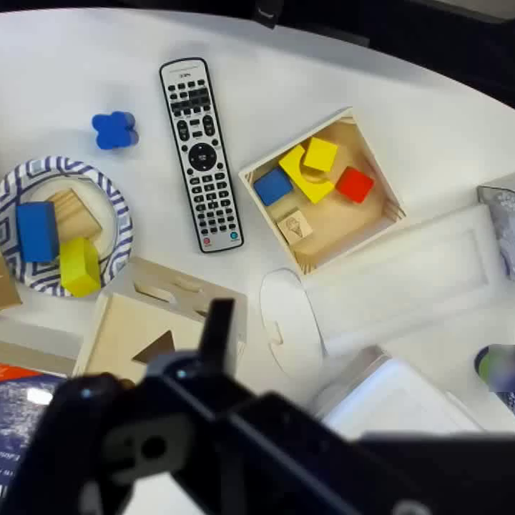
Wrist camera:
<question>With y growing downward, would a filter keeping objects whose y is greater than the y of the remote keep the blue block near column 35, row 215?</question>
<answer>Yes</answer>
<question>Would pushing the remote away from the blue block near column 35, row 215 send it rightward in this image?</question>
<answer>Yes</answer>
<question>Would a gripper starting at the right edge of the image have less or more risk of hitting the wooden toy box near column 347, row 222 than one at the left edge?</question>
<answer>More</answer>
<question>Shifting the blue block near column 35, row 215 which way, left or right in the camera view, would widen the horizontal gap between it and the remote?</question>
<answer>Left</answer>
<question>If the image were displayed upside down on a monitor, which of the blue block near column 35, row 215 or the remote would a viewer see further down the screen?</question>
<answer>The remote</answer>
